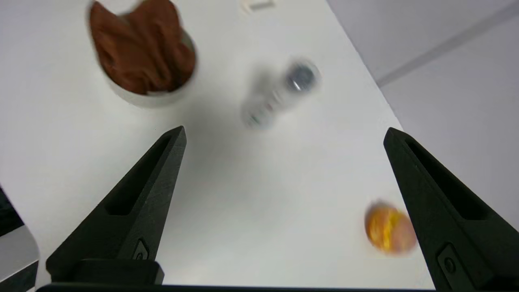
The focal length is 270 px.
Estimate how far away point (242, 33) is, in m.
0.46
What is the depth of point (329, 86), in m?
0.51
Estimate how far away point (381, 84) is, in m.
0.56
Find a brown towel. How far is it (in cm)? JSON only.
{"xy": [146, 61], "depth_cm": 27.9}
